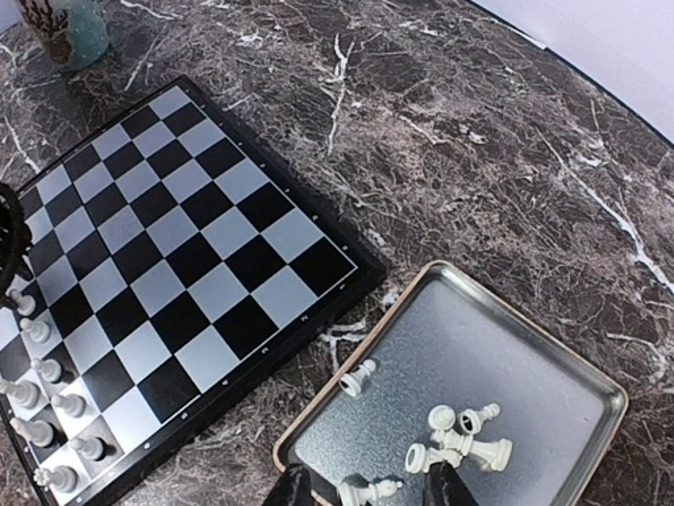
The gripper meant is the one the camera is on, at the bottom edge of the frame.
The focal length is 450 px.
Question: Based on this wrist cam shot, is the board seen at (187, 265) left of where the TCP is now?
A) No
B) Yes
Answer: B)

Question: In gripper-forward terms, how far away is the small metal tray seen at (450, 345) from the tips?
A) 0.168 metres
B) 0.261 metres
Answer: A)

Question: Along the gripper's pointing direction, would the board seen at (187, 265) lie beyond a 0.3 metres advance?
A) Yes
B) No
Answer: B)

Question: For the small metal tray seen at (450, 345), what's the left/right correction for the gripper?
A) left 0.053 metres
B) right 0.053 metres
Answer: B)

